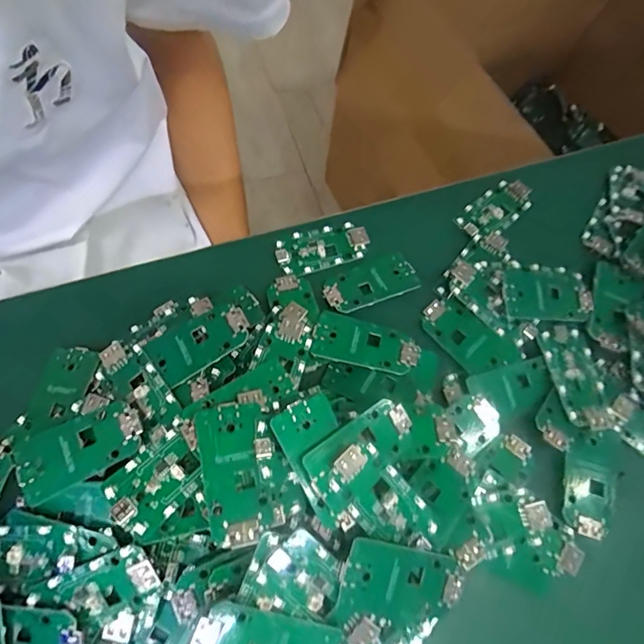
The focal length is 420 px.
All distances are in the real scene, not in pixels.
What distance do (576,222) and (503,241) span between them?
0.063 m

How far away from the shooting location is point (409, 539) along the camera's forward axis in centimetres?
20.6

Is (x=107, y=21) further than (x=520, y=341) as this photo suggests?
No

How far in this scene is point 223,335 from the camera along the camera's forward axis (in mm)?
234

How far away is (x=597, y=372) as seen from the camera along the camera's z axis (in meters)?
0.259

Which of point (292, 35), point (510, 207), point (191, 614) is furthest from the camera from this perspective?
point (292, 35)

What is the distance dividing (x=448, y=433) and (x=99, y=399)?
0.185 meters

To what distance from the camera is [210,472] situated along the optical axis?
0.195m

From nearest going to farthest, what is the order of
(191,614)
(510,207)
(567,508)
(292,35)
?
(191,614)
(567,508)
(510,207)
(292,35)

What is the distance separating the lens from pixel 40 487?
20.6 cm

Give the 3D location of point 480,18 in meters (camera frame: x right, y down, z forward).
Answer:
(0.291, -0.555, 0.770)

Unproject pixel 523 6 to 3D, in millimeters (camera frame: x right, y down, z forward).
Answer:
(293, -458, 610)

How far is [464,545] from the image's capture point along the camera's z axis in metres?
0.210

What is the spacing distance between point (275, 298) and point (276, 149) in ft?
3.360

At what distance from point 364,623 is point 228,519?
0.079 metres

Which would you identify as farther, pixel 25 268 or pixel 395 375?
pixel 25 268

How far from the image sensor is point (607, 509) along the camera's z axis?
23.6 cm

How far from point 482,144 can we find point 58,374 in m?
0.416

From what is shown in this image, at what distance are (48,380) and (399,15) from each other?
0.458m

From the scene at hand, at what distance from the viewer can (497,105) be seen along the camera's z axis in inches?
14.92

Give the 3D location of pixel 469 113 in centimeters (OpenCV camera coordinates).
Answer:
(14.5, -20.5, 41.4)

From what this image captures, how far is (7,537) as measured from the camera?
0.659 ft
